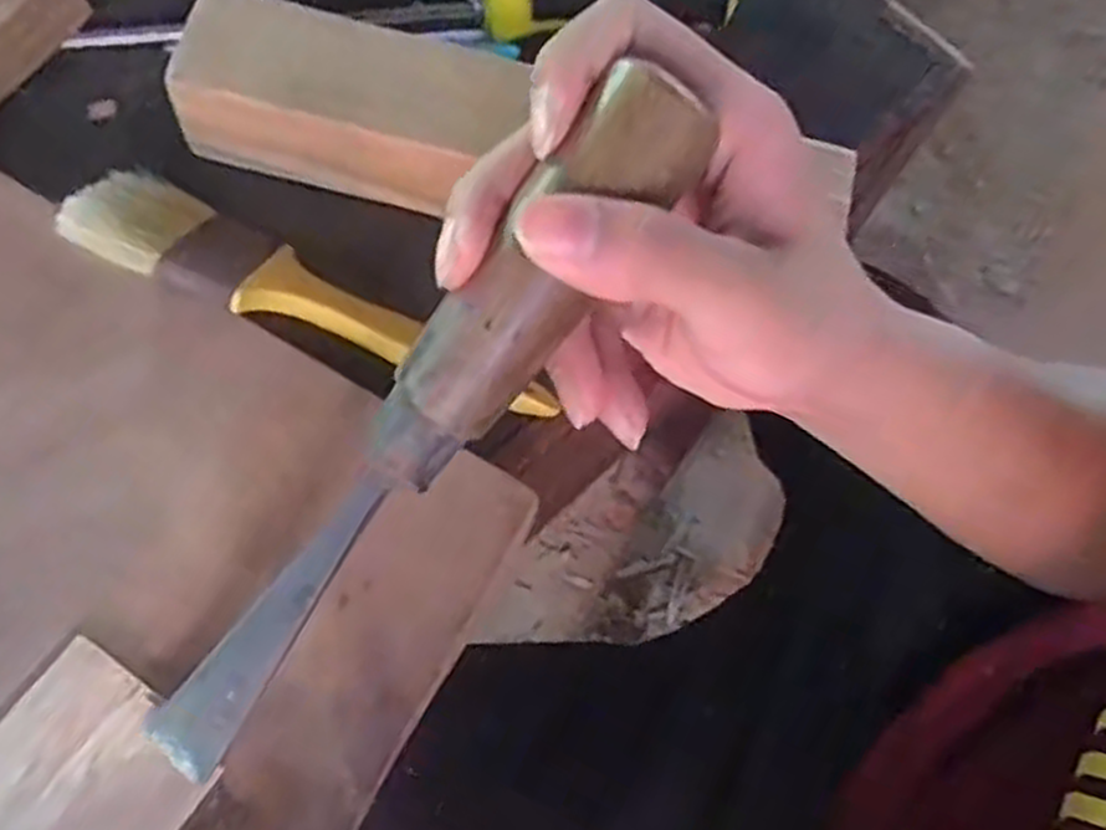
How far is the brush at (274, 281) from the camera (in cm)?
35.4
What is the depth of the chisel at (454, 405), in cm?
25.6
